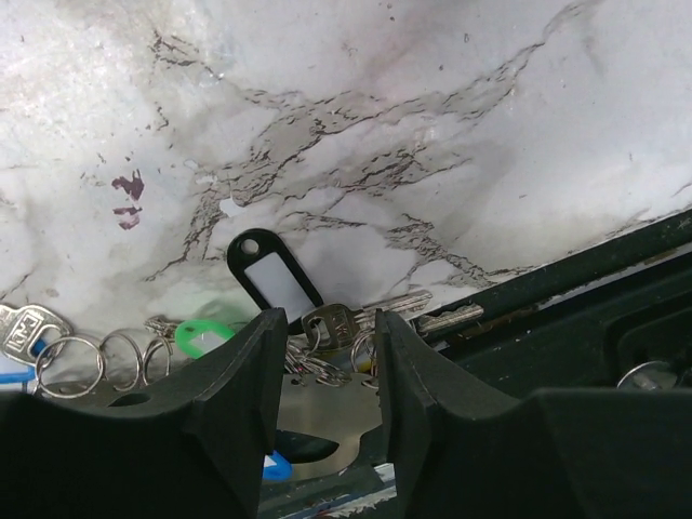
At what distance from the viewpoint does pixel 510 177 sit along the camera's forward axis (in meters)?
0.153

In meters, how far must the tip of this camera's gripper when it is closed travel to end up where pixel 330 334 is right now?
0.024

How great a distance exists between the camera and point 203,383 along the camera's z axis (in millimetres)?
82

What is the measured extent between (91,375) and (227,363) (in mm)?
117

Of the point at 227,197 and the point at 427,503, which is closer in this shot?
the point at 427,503

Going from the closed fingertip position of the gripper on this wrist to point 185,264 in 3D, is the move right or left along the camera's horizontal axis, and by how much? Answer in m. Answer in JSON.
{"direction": "left", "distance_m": 0.054}

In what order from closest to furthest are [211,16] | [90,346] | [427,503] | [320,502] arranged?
[427,503]
[211,16]
[90,346]
[320,502]

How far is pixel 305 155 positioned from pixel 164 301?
3.09 inches

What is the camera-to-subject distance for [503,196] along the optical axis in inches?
6.15

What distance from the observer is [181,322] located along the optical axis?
0.168 meters

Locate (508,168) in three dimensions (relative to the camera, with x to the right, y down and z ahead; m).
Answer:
(0.057, -0.035, 0.152)

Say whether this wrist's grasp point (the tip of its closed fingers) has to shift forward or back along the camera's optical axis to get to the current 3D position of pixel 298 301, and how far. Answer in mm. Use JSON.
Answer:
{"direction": "forward", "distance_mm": 19}

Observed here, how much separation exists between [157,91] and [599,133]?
0.150 metres

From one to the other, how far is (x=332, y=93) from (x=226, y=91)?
0.109 ft

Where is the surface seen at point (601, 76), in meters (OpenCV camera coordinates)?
(0.084, -0.063, 0.140)

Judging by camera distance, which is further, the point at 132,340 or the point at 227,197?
the point at 132,340

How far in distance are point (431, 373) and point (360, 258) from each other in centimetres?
8.0

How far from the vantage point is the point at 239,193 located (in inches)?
5.80

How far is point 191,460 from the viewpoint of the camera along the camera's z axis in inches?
2.43

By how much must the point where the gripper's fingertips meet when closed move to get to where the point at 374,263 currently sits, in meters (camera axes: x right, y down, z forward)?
(0.016, -0.019, 0.015)

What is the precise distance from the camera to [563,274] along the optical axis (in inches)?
7.08

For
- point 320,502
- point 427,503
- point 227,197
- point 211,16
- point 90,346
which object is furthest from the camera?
point 320,502

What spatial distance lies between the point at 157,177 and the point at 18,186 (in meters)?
0.045

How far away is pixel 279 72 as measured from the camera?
0.431ft

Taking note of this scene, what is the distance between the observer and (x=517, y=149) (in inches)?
5.87

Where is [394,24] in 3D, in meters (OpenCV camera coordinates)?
(0.014, -0.073, 0.128)

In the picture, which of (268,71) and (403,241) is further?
(403,241)
